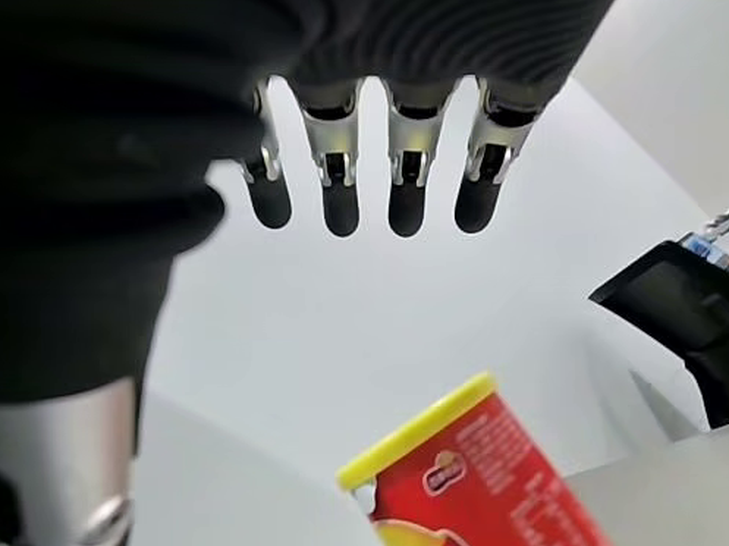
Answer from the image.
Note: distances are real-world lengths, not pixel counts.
Query: Judging from the image, how far is the spot at pixel x=330, y=358 from the spot at pixel x=374, y=292?
Result: 156 mm
Query: Okay, the spot at pixel x=436, y=78 versus the spot at pixel x=374, y=292: which one's closer to the camera?
Result: the spot at pixel x=436, y=78
Query: Estimate the real-world distance between the spot at pixel x=365, y=357 and the spot at pixel x=173, y=532.
Result: 346 mm
Query: The spot at pixel x=462, y=22 is how far from the camera?
Result: 74 mm
Query: For this image, is the camera closer to the spot at pixel x=429, y=342 or not, when compared with the spot at pixel x=173, y=532?
Result: no
